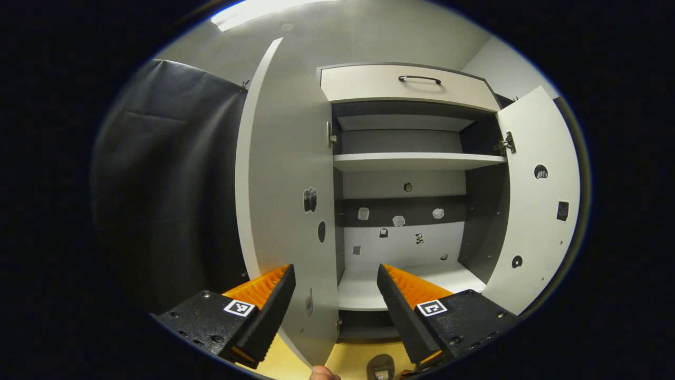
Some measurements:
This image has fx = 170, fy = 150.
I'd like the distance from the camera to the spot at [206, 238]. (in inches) 20.7
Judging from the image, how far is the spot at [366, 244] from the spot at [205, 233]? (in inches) 26.5
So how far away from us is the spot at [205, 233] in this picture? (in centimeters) 52.4
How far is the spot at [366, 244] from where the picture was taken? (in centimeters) 62.5
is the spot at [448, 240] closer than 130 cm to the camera yep
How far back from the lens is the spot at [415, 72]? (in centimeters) 32.3
